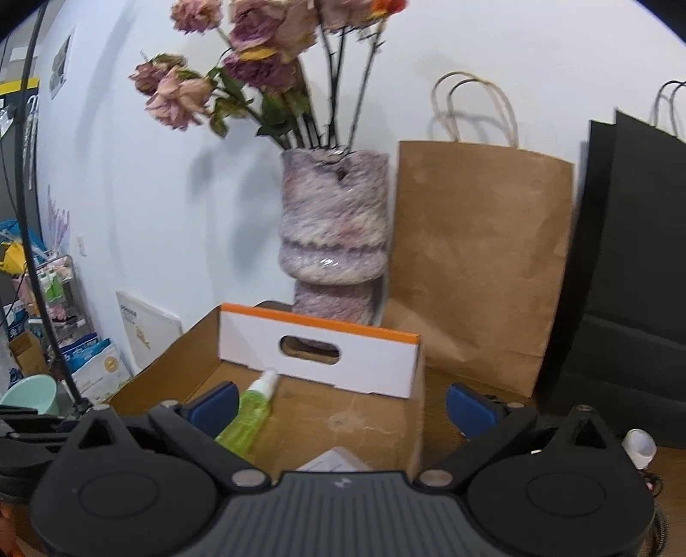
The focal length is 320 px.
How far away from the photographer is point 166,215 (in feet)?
2.11

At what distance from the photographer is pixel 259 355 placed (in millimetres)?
346

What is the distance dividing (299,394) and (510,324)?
23.8 cm

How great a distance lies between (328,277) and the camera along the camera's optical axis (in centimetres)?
34.2

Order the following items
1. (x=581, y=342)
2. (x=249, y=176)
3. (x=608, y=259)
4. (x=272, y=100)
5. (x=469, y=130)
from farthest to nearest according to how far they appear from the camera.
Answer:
(x=249, y=176) → (x=469, y=130) → (x=272, y=100) → (x=581, y=342) → (x=608, y=259)

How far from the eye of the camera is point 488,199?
29.4 centimetres

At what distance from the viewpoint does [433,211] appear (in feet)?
1.10

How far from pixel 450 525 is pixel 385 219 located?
0.34 metres

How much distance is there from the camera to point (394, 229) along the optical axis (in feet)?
1.22

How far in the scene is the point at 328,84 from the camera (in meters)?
0.37

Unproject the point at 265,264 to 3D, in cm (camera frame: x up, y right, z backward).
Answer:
(8.1, -14.1, -55.2)

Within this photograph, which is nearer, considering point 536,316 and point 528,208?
point 528,208

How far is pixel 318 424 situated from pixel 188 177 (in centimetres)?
56.5

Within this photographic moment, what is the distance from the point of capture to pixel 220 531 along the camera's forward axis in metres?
0.04

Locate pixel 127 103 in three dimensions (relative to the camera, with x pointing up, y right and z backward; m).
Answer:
(0.578, -0.608, -0.592)

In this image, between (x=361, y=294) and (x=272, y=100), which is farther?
(x=361, y=294)

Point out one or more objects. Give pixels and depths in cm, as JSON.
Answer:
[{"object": "brown paper bag", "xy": [480, 256], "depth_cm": 31.3}, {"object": "purple vase", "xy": [335, 239], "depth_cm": 32.5}]
